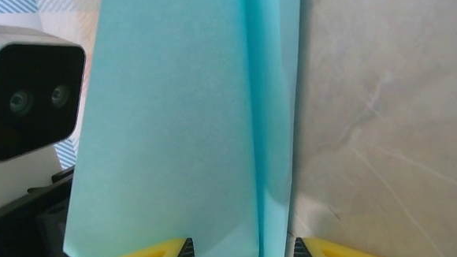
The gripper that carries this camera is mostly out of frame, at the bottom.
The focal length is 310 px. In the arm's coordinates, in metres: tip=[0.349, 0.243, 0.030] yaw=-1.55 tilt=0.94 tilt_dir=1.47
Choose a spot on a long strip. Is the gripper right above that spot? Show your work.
Long strip: pixel (180, 120)
Going straight down, the gripper lands at: (278, 235)
Gap right in the image ~ -0.017 m
Gap up in the image ~ 0.039 m
Image right, in the arm's axes = (cos(yaw), sin(yaw)) = (cos(-1.55), sin(-1.55)) = (0.021, -1.000)
Image up, in the arm's axes = (-sin(yaw), cos(yaw)) = (1.000, 0.021)
Move = gap right * image right + gap up * image up = -0.017 * (0.021, -1.000) + 0.039 * (1.000, 0.021) = (0.039, 0.018) m
Goal = tip + move = (0.349, 0.243) + (0.039, 0.018) = (0.388, 0.261) m
Length of the move = sqrt(0.039**2 + 0.018**2) = 0.043 m
Lined up (within 0.02 m)? 0.043 >= 0.02, so no
